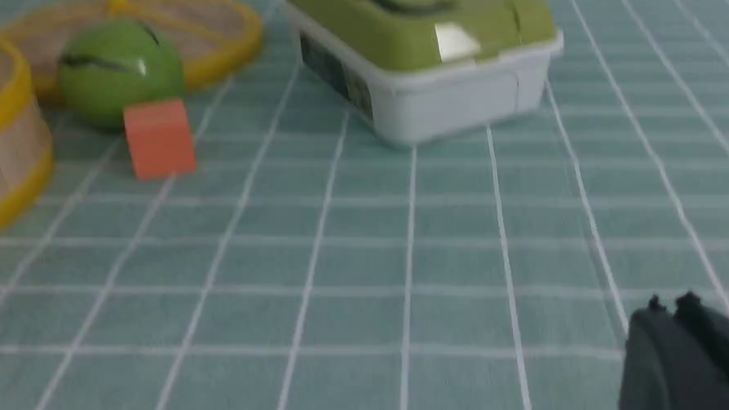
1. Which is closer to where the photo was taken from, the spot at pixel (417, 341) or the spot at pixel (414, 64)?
The spot at pixel (417, 341)
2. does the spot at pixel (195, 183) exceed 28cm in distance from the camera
Yes
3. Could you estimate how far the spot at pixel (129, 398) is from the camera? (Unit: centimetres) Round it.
31cm
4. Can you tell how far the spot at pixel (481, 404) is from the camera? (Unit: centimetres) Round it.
29cm
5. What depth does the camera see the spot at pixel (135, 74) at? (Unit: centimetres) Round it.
48cm
